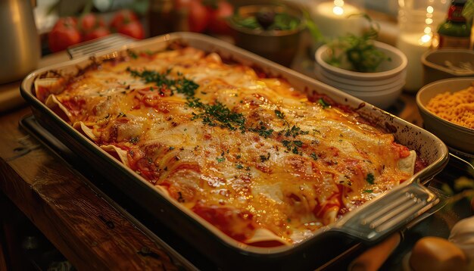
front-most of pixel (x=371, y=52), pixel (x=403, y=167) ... pixel (x=403, y=167)
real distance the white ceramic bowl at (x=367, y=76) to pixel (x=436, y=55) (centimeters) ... 10.4
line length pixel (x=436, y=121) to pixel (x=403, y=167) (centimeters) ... 7.3
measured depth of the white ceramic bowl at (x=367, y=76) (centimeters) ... 86.8
